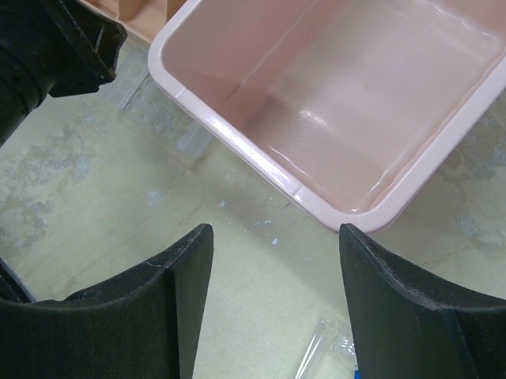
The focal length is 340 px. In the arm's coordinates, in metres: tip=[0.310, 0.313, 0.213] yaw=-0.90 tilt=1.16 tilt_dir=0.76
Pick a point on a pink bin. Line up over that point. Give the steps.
Pink bin: pixel (341, 87)
Where the gripper would land: (318, 259)
Gap right in the image ≈ 0.031 m
Gap up in the image ≈ 0.179 m
Image right, in the arm's axes = (cos(yaw), sin(yaw)) = (cos(-0.90), sin(-0.90)) = (0.622, -0.783)
Image up, in the arm's axes = (-sin(yaw), cos(yaw)) = (0.783, 0.622)
Move = gap right · image right + gap up · image up = 0.031 · (0.622, -0.783) + 0.179 · (0.783, 0.622) = (0.159, 0.087) m
New position = tip + move = (0.310, 0.313) + (0.159, 0.087) = (0.469, 0.400) m
Distance to move = √(0.159² + 0.087²) = 0.181 m
Lined up to begin with (within 0.02 m)? 0.181 ≥ 0.02, so no
